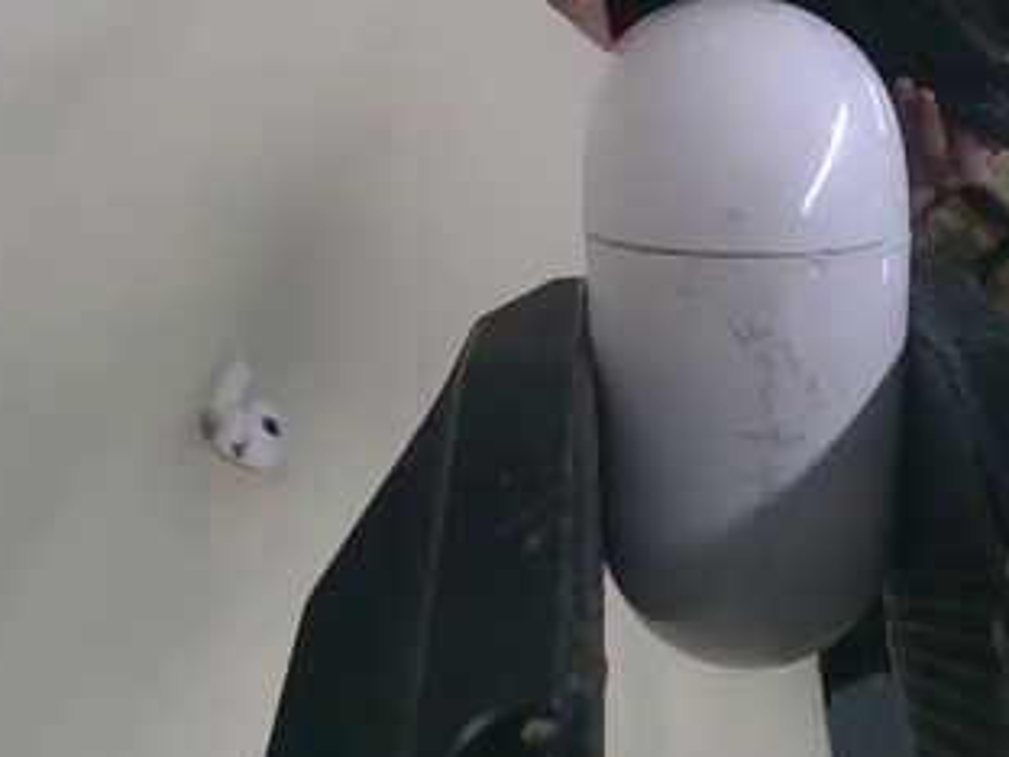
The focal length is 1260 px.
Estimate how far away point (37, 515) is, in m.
0.216
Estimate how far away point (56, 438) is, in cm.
23.2
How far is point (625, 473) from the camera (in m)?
0.079
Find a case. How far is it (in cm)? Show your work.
Pixel: (745, 308)
Endpoints: (747, 1), (747, 668)
Span in the image = 668 - 1 = 667 px
True span ≈ 4.3 cm
Depth = focal length · true span / span in the image = 1260 · 4.3 / 667 = 8.1 cm
